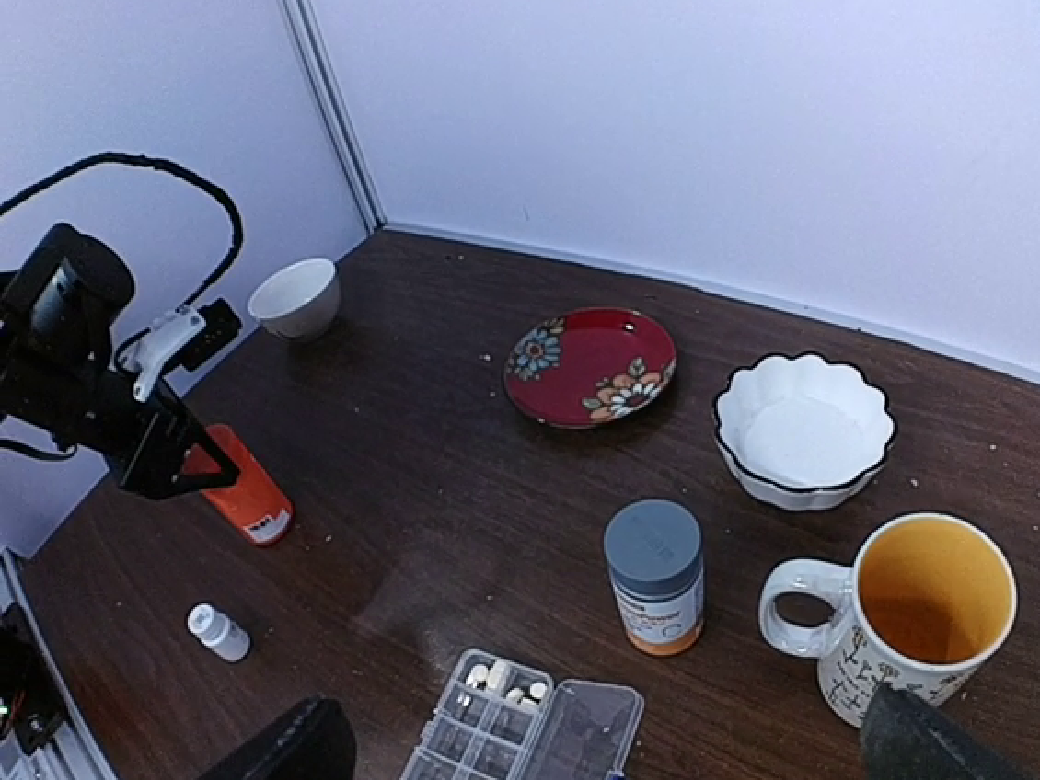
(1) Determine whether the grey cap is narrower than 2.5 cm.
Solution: no
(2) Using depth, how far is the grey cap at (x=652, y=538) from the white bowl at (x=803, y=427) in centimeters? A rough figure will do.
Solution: around 22 cm
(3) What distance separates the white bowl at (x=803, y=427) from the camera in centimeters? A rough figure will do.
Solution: around 48 cm
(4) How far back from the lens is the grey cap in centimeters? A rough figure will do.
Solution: around 32 cm
